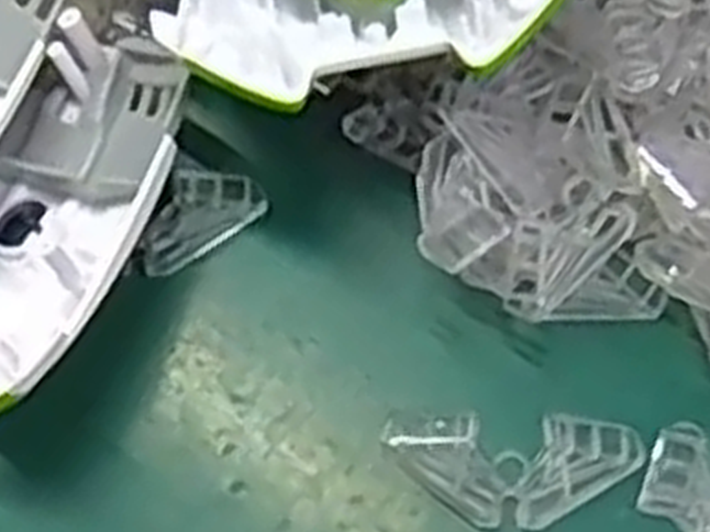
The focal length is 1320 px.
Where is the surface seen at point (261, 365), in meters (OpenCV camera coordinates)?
(-0.025, 0.027, 0.352)

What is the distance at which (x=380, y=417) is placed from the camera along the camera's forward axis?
348 millimetres

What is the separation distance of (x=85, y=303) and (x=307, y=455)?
0.07 metres

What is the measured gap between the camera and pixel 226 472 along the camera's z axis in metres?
0.34

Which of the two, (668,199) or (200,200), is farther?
(200,200)

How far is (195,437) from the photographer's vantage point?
34.6 centimetres

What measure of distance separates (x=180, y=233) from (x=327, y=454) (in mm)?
73

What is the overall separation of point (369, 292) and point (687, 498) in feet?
0.33

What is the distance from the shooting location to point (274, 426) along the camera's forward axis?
0.35 metres

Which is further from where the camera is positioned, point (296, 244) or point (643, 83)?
point (296, 244)

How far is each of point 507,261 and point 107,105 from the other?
11.4 centimetres

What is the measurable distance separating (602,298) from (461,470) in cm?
6.5

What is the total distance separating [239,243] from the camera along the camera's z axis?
1.200 ft

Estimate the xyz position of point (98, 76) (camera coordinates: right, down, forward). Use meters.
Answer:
(-0.069, -0.051, 0.359)

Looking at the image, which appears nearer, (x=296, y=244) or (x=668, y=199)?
(x=668, y=199)

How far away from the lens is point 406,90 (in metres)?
0.37

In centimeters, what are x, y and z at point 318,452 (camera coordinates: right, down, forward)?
(-1.0, 4.8, 34.3)

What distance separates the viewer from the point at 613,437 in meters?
0.34

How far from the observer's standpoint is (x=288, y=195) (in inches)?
14.64

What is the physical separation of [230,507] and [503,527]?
0.07m

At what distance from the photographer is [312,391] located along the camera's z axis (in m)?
0.35
